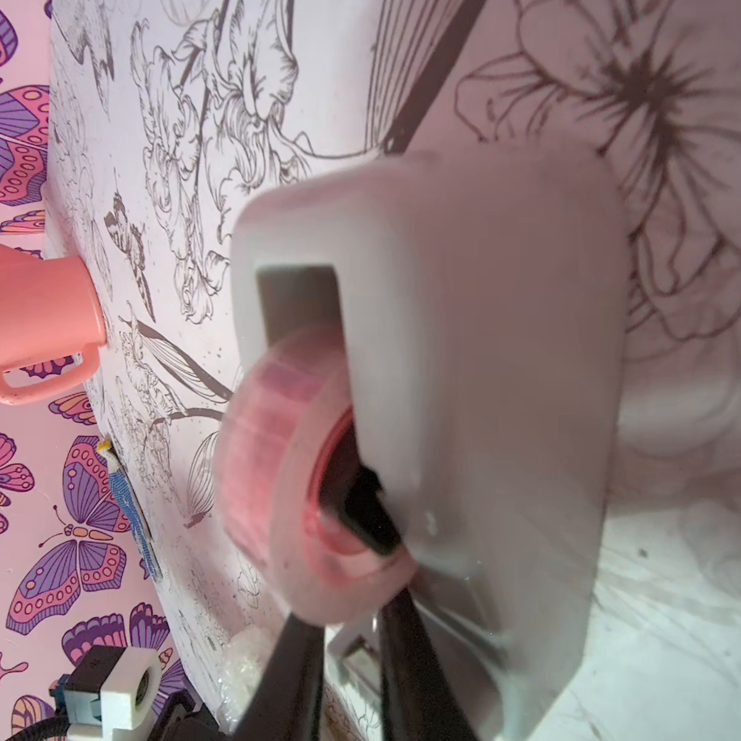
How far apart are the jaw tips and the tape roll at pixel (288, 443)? Approximately 54 mm
